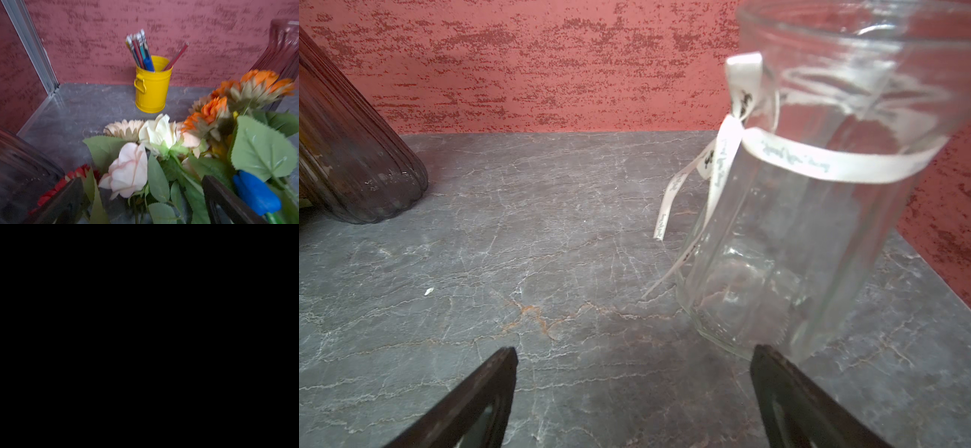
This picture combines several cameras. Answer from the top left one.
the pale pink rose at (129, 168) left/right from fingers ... 1.6 cm to the left.
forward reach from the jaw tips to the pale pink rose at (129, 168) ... 5.0 cm.
